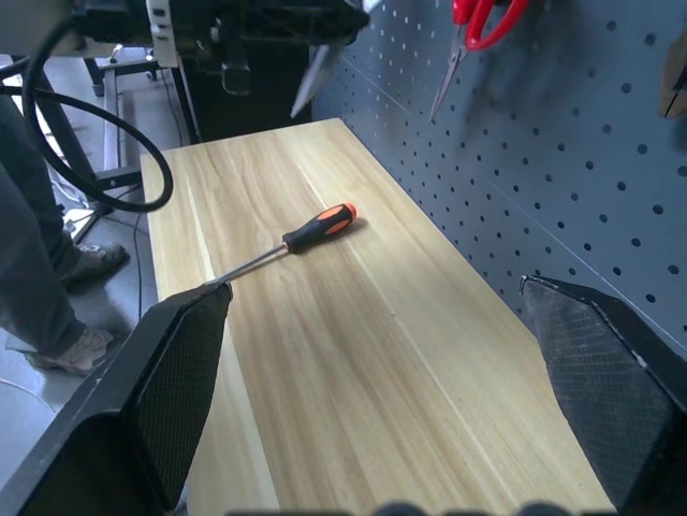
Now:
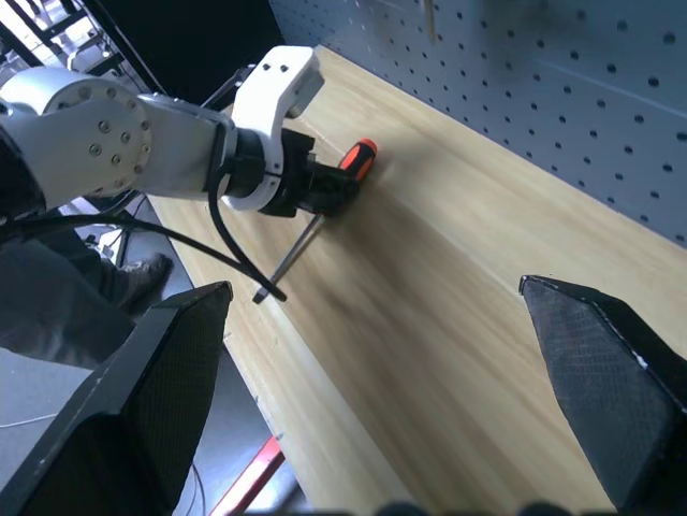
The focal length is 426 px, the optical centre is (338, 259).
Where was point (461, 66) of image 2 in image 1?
[438, 170]
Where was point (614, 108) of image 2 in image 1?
[532, 235]
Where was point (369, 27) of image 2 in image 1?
[381, 118]
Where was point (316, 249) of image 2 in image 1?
[272, 271]
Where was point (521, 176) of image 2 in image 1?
[457, 271]
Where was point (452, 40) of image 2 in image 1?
[437, 149]
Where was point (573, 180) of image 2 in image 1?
[495, 286]
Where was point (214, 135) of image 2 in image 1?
moved
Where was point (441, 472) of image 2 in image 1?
[308, 483]
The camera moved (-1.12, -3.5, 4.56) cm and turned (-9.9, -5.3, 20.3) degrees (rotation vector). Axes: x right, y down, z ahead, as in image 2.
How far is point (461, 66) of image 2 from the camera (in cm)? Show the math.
Same point in image 1: (438, 170)
Lens distortion: small
Corrected for the turn = (438, 170) rotated by (9.9, 5.3, -20.3) degrees = (433, 48)
Shift in x = 433 − 461 = -28 px
Pixels from centre = 433 − 338 = 95 px
Depth = (focal length × move right − pixels from centre × move ahead) ÷ shift = (426 × (-1.12) − 95 × 4.56) ÷ (-28) = (-477.12 − 433.2) ÷ (-28) = -910.32 ÷ (-28) = 32.5 cm
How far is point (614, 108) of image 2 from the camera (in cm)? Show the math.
Same point in image 1: (532, 235)
Lens distortion: small
Corrected for the turn = (532, 235) rotated by (9.9, 5.3, -20.3) degrees = (554, 78)
Shift in x = 554 − 614 = -60 px
Pixels from centre = 554 − 338 = 216 px
Depth = (focal length × move right − pixels from centre × move ahead) ÷ shift = (426 × (-1.12) − 216 × 4.56) ÷ (-60) = (-477.12 − 984.96) ÷ (-60) = -1462.08 ÷ (-60) = 24.4 cm
